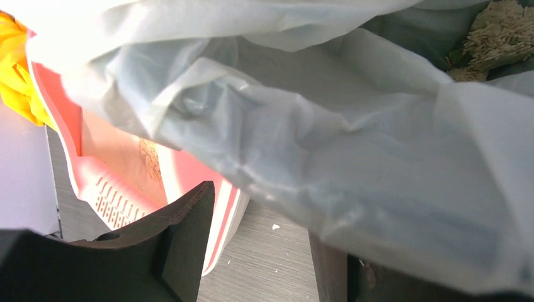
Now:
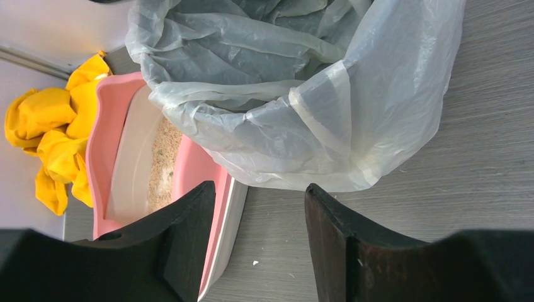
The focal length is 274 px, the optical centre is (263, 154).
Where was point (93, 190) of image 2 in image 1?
[54, 120]
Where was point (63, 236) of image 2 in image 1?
[48, 151]
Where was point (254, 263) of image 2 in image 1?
[274, 227]
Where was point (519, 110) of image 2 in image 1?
out of view
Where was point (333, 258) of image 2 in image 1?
on the gripper
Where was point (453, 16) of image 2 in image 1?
out of view
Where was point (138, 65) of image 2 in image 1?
out of view
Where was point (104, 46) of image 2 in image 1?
out of view
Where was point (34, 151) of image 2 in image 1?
out of view
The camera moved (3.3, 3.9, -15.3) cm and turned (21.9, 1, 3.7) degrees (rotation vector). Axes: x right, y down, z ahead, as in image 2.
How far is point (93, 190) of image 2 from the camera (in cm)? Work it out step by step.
Same point in image 1: (54, 120)
Lens distortion: small
With the camera's turn undone = (54, 120) rotated by (-21.9, -1, -3.7) degrees = (40, 242)
Parallax in x = 40 − 93 = -53 px
Pixels from centre = 40 − 263 = -223 px
Depth = (focal length × move right − pixels from centre × move ahead) ÷ parallax = (274 × 3.3 − (-223) × (-15.3)) ÷ (-53) = (904.2 − 3411.9) ÷ (-53) = -2507.7 ÷ (-53) = 47.3 cm
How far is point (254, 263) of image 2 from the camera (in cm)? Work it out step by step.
Same point in image 1: (274, 227)
Lens distortion: small
With the camera's turn undone = (274, 227) rotated by (-21.9, -1, -3.7) degrees = (280, 358)
Parallax in y = 358 − 263 = 95 px
Pixels from centre = 358 − 154 = 204 px
Depth = (focal length × move down − pixels from centre × move ahead) ÷ parallax = (274 × 3.9 − 204 × (-15.3)) ÷ 95 = (1068.6 − (-3121.2)) ÷ 95 = 4189.8 ÷ 95 = 44.1 cm
